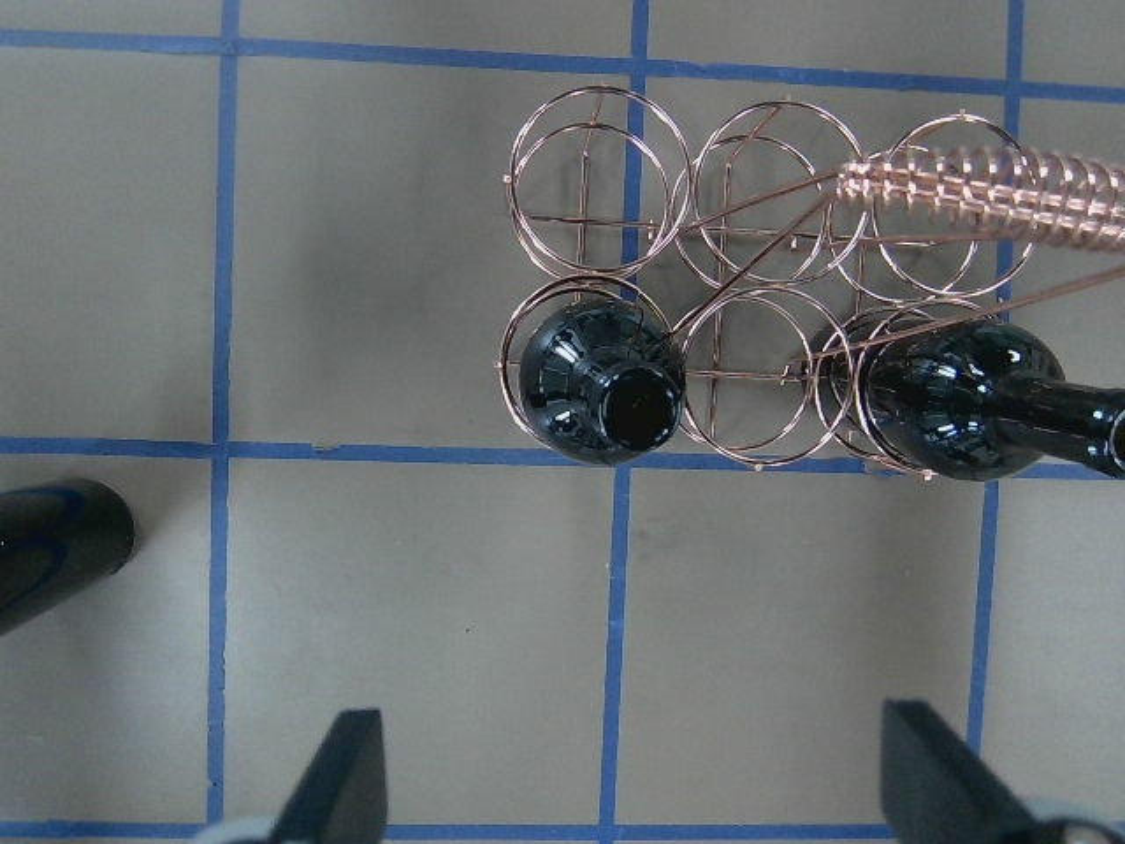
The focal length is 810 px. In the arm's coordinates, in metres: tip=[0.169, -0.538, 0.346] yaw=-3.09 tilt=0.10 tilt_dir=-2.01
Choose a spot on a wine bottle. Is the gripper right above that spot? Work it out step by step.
Wine bottle: pixel (572, 382)
Going straight down, the gripper lands at: (561, 516)
Error right in the image ~ -0.002 m
Error up in the image ~ 0.074 m
Image right, in the arm's axes = (cos(yaw), sin(yaw)) = (cos(-3.09), sin(-3.09)) = (-0.999, -0.052)
Image up, in the arm's axes = (-sin(yaw), cos(yaw)) = (0.052, -0.999)
Move = error right * image right + error up * image up = -0.002 * (-0.999, -0.052) + 0.074 * (0.052, -0.999) = (0.006, -0.074) m
Goal = tip + move = (0.169, -0.538) + (0.006, -0.074) = (0.175, -0.612) m
Distance to move = sqrt(0.006**2 + (-0.074)**2) = 0.074 m
Lined up (within 0.02 m)? 0.074 >= 0.02, so no
